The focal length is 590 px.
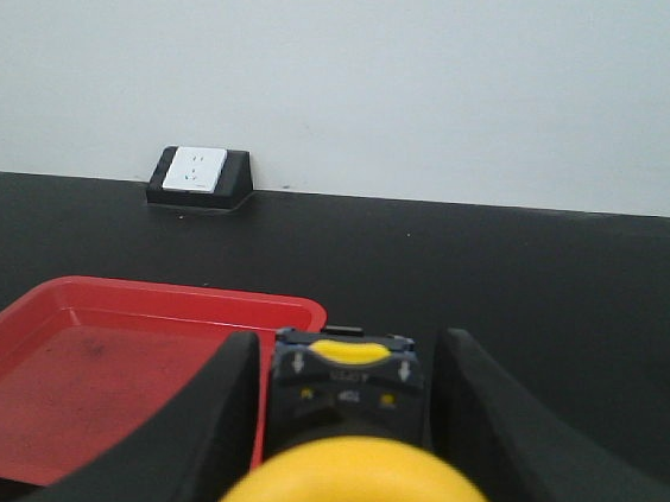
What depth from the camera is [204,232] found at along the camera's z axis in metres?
0.850

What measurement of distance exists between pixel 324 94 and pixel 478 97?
0.749ft

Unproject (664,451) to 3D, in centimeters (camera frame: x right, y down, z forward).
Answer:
(25.9, 15.8, 46.7)

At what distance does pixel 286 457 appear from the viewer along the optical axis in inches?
3.26

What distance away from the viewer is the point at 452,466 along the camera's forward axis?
0.336 ft

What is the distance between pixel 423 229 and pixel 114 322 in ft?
1.389

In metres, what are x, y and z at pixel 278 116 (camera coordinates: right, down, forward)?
(-0.089, -0.213, 0.925)

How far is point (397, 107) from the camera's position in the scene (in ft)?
2.858

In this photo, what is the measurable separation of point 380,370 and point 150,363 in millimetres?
521

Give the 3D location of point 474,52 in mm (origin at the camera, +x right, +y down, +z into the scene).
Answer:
(194, -277, 808)

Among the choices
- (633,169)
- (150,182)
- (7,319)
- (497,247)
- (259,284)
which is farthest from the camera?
(150,182)

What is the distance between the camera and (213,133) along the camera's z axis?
967 mm

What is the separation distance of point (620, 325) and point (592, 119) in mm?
333

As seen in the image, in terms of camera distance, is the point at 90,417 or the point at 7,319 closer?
the point at 90,417

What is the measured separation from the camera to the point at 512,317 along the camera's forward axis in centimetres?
63.7

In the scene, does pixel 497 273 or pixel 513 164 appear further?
pixel 513 164

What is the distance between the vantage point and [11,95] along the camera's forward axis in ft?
3.372

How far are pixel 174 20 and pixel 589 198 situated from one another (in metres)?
0.681

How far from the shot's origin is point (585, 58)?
2.555ft

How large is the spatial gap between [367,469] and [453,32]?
0.811 meters

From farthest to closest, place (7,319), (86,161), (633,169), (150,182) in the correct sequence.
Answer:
(86,161)
(150,182)
(633,169)
(7,319)

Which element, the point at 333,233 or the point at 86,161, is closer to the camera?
the point at 333,233

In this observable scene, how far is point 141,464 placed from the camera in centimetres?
7.3
